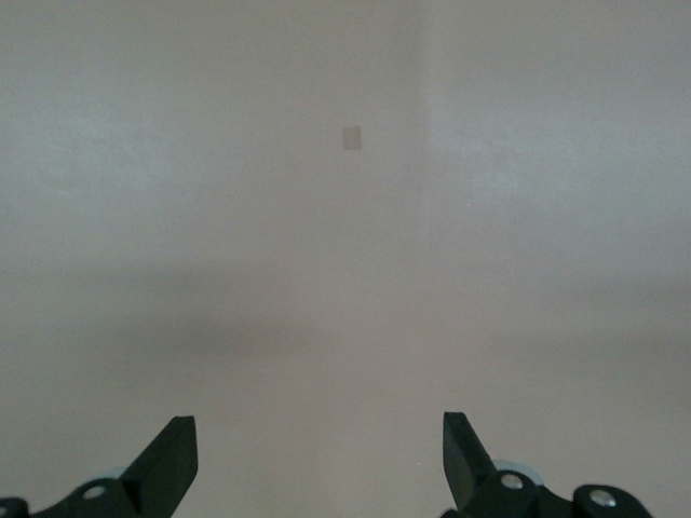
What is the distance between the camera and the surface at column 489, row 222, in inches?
~22.2 in
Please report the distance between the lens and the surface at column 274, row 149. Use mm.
~549 mm
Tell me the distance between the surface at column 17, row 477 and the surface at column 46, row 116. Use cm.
~52.0 cm
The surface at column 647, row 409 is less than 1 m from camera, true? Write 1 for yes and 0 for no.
1
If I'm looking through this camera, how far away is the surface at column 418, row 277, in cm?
~57.3 cm
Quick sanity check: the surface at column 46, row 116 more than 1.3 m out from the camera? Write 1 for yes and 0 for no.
0
